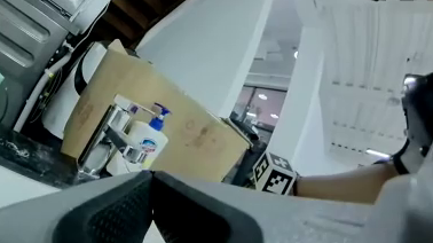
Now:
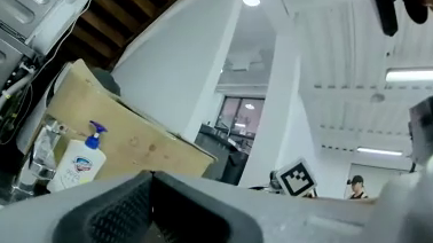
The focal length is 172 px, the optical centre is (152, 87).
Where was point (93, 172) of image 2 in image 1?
[155, 154]
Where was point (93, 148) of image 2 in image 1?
[157, 130]
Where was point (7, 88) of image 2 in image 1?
[50, 67]
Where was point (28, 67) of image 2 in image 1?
[71, 45]
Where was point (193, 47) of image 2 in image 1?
[224, 34]
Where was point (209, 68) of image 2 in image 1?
[242, 56]
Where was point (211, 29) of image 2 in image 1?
[243, 16]
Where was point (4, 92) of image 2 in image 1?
[46, 70]
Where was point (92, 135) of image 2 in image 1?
[156, 117]
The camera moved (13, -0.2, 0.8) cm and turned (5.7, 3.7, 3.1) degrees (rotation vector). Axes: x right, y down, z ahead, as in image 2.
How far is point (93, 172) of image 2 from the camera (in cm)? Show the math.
In image 1: (155, 154)
Lens distortion: too large to triangulate
Depth ≈ 36.7 cm
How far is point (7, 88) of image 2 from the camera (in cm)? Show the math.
In image 1: (50, 67)
Lens distortion: too large to triangulate
Depth ≈ 52.0 cm
